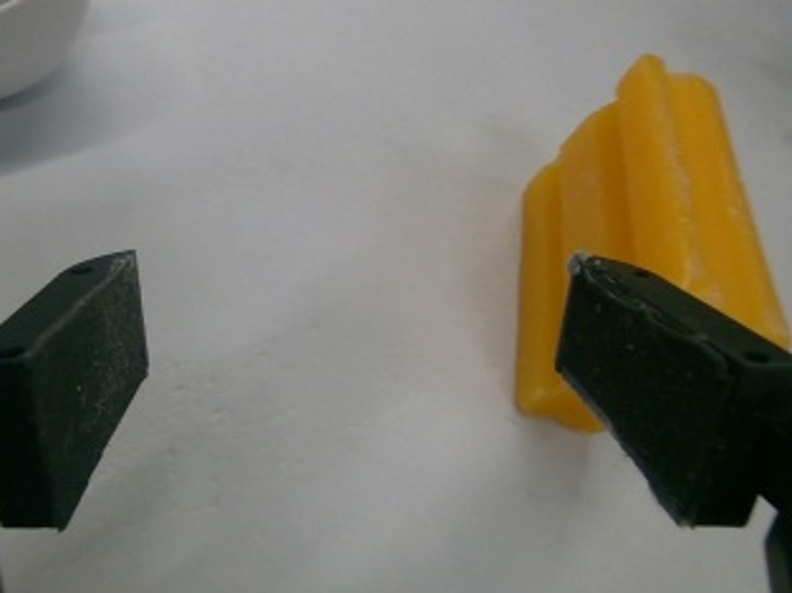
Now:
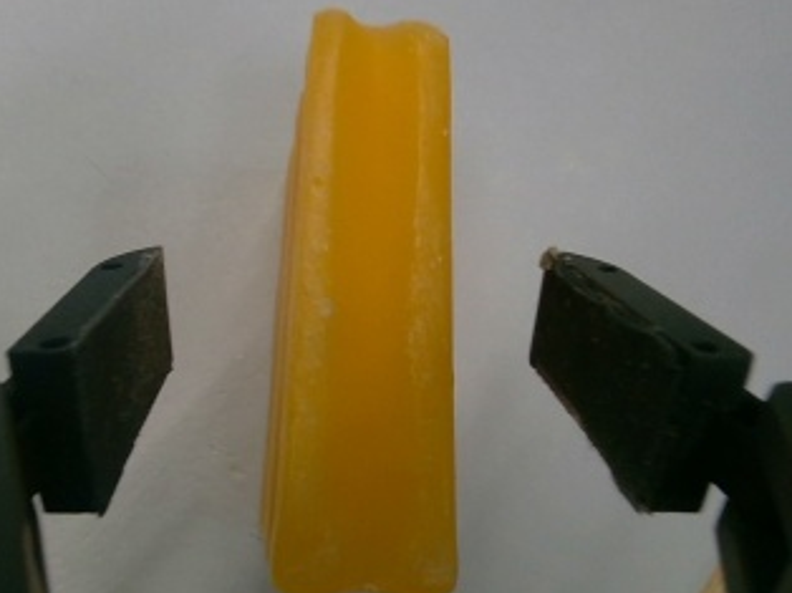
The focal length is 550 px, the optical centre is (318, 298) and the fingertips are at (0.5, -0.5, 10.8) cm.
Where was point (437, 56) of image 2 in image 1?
[710, 95]
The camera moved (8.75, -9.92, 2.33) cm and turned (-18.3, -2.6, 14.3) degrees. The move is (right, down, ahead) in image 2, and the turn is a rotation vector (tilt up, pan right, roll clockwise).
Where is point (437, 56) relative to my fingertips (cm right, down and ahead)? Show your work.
In image 1: (710, 95)
Lens distortion: small
Corrected for the turn = (710, 95) rotated by (18.3, 2.6, -14.3) degrees = (745, -285)
Disparity in y = -285 - 56 = -341 px
Pixels from centre = -285 - 298 = -583 px
Depth = (focal length * move down - pixels from centre * move ahead) / disparity = (550 * (-9.92) - (-583) * 2.33) / (-341) = (-5456 - (-1358.39)) / (-341) = -4097.61 / (-341) = 12.0 cm
Right of the camera = (x - centre x) * depth / focal length = (437 - 318) * 12.0 / 550 = 2.6 cm
Down from the camera = (y - centre y) * depth / focal length = (56 - 298) * 12.0 / 550 = -5.3 cm
Offset = (right, down, depth) - fingertips = (2.6, -5.3, 12.0) - (0.5, -0.5, 10.8) = (2.1, -4.8, 1.2) cm
Is that point where the fingertips would close? no
